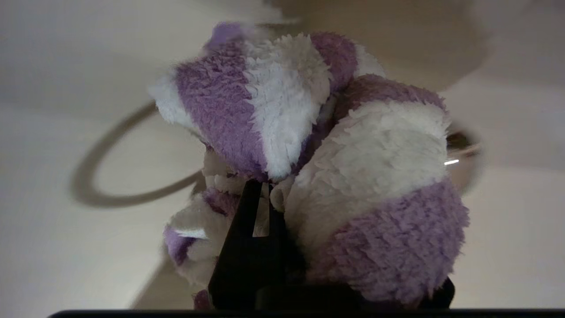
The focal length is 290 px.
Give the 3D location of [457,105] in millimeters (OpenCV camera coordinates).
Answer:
(147, -49, 241)

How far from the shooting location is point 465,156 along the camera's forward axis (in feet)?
0.806

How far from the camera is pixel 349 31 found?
204 mm

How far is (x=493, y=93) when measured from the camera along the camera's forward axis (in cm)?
23.9

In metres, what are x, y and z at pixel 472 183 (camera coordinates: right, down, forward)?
(0.167, 0.018, 0.251)

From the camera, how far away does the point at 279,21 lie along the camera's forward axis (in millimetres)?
190

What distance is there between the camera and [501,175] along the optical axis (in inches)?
10.01

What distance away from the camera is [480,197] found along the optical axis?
25.5 cm

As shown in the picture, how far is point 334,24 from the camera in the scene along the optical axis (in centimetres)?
19.9

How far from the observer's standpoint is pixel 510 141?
0.250 meters

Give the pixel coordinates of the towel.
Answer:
[352, 168]
